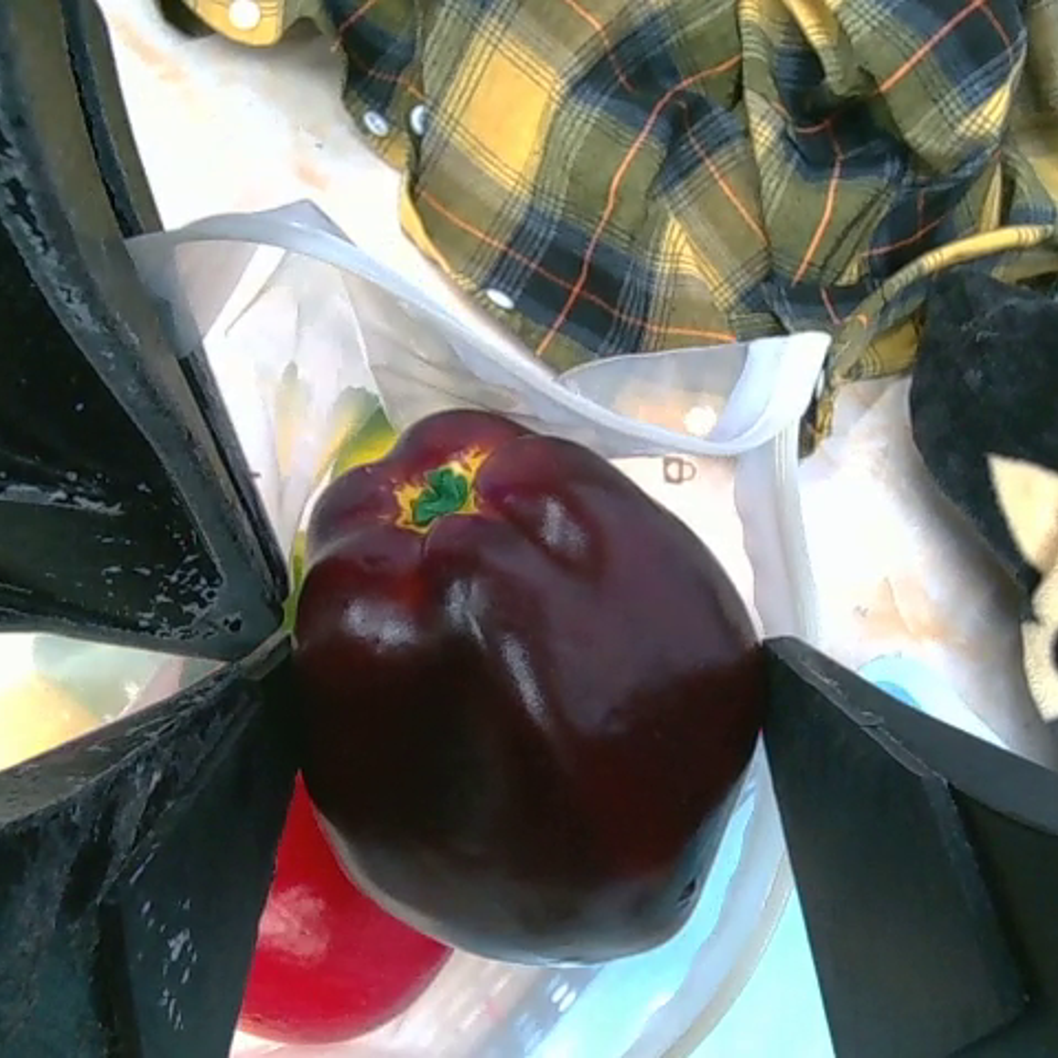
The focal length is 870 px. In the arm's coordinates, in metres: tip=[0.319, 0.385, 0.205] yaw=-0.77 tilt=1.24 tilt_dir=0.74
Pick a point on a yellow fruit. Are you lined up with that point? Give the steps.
Yellow fruit: pixel (34, 717)
Going straight down, the gripper lands at: (538, 653)
Error right in the picture ≈ -0.144 m
Error up in the picture ≈ 0.012 m, ignoring height (the point only appears below the landing spot because of the viewpoint)
Picture right, in the arm's axes = (cos(yaw), sin(yaw)) = (cos(-0.77), sin(-0.77)) = (0.718, -0.696)
Picture up, in the arm's axes = (-sin(yaw), cos(yaw)) = (0.696, 0.718)
Move = error right × picture right + error up × picture up = -0.144 × (0.718, -0.696) + 0.012 × (0.696, 0.718) = (-0.095, 0.109) m
Target = tip + move = (0.319, 0.385) + (-0.095, 0.109) = (0.224, 0.494) m
Distance to move = √((-0.095)² + 0.109²) = 0.145 m
Lined up (within 0.02 m)? 0.145 ≥ 0.02, so no
